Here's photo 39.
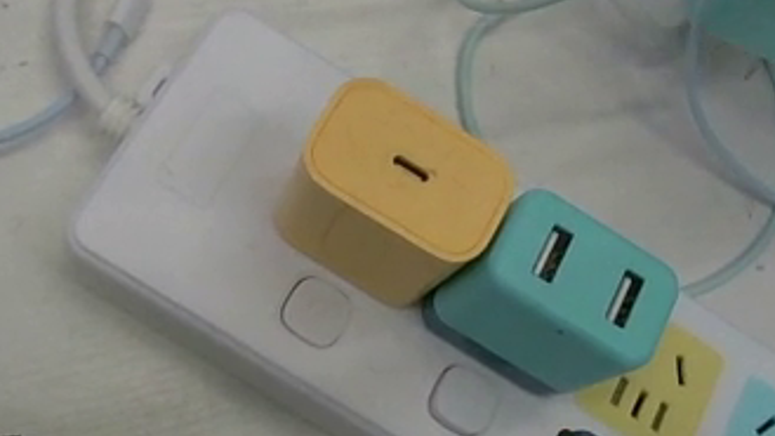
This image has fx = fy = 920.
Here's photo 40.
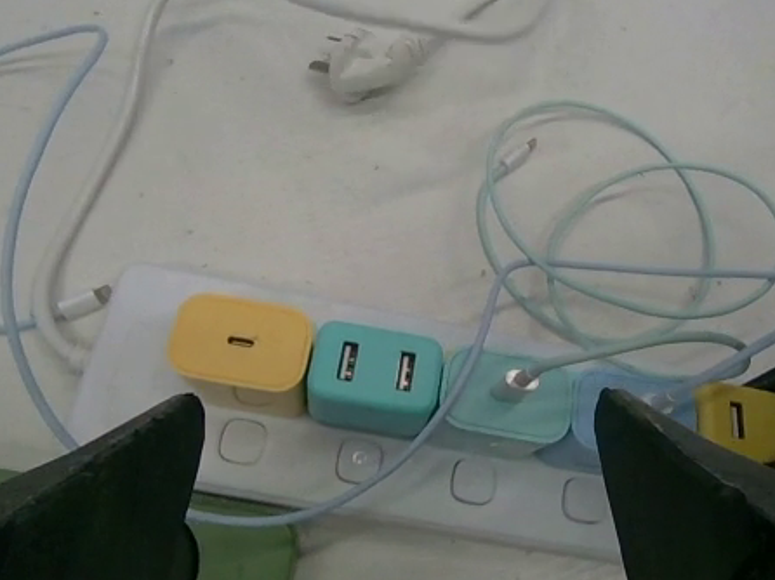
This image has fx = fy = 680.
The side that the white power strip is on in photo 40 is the right.
